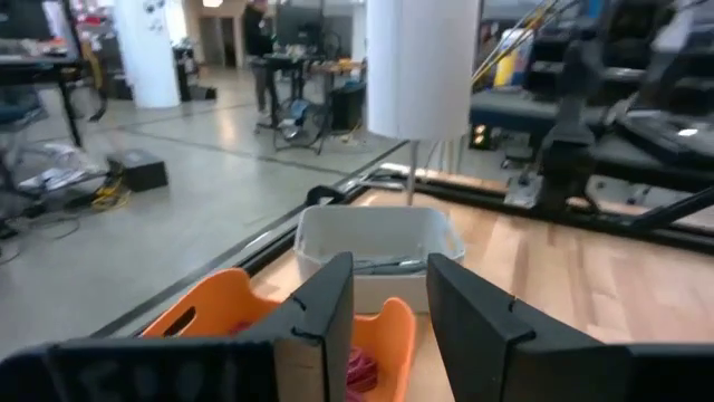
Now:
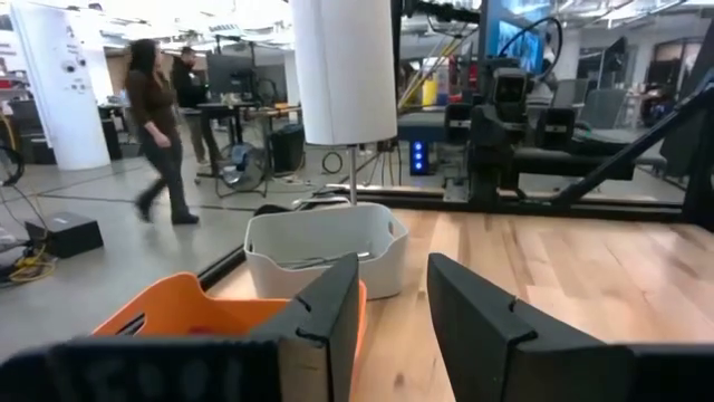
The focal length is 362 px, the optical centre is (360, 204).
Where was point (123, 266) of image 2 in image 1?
[184, 207]
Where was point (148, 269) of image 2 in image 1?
[206, 213]
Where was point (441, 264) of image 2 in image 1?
on the gripper
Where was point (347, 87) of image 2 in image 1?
[418, 87]
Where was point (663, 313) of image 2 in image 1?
out of view
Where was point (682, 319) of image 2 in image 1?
out of view
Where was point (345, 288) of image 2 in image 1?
on the gripper
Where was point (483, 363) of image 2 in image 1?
on the gripper
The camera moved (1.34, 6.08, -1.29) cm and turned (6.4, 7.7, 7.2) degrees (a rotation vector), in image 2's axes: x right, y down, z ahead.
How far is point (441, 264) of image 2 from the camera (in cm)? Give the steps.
In image 1: it moves with the camera, so can't triangulate
Depth ~ 9.6 cm
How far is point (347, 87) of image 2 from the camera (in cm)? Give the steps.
In image 1: (418, 87)
Lens distortion: small
Without the rotation = (418, 87) rotated by (-6.4, -7.7, -7.2) degrees = (356, 128)
Shift in y = 128 - 87 = 41 px
Pixels from centre = 128 - 204 = -76 px
Depth = (focal length * move down - pixels from centre * move ahead) / shift = (362 * 6.08 - (-76) * (-1.29)) / 41 = (2200.96 - 98.04) / 41 = 2102.92 / 41 = 51.3 cm
